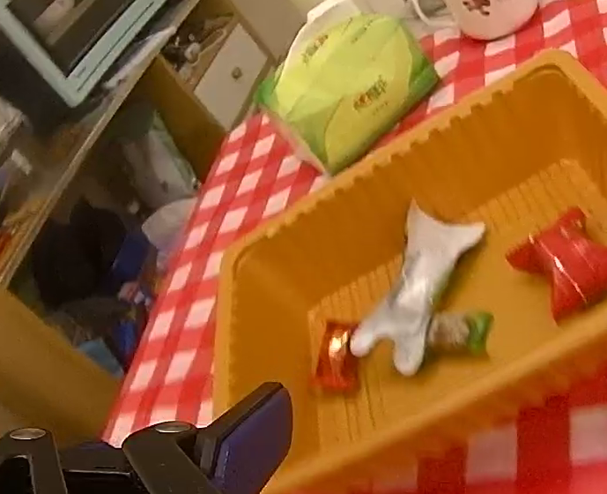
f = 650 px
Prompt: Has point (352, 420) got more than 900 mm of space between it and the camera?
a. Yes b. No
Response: b. No

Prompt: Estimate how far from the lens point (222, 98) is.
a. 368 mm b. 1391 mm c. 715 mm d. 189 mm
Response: b. 1391 mm

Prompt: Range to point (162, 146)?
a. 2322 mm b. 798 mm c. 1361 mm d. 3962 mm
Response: c. 1361 mm

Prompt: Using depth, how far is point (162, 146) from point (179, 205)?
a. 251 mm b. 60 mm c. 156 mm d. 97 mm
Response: c. 156 mm

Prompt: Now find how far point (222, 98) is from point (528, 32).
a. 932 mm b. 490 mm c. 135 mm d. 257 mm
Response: a. 932 mm

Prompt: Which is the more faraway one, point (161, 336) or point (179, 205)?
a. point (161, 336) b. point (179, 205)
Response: b. point (179, 205)

